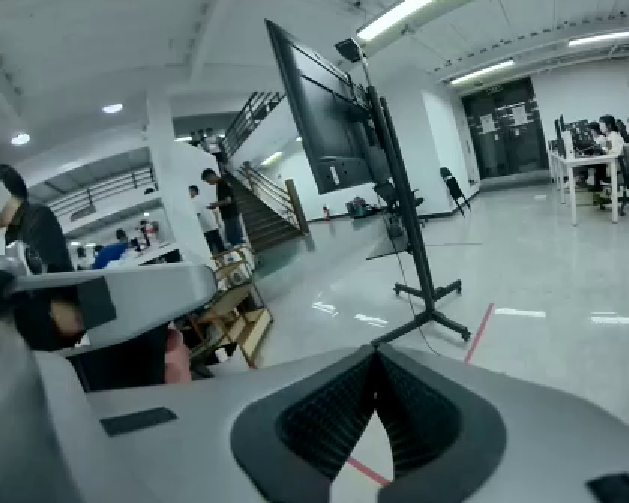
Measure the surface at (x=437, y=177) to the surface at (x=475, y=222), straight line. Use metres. 1.14
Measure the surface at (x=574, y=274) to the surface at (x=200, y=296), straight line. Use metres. 2.10
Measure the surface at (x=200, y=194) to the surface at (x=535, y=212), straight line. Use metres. 5.46
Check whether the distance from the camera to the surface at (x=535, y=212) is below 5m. yep
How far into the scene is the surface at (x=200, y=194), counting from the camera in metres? 3.98
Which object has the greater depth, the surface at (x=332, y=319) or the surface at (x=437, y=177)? surface at (x=437, y=177)
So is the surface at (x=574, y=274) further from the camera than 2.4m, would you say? nope
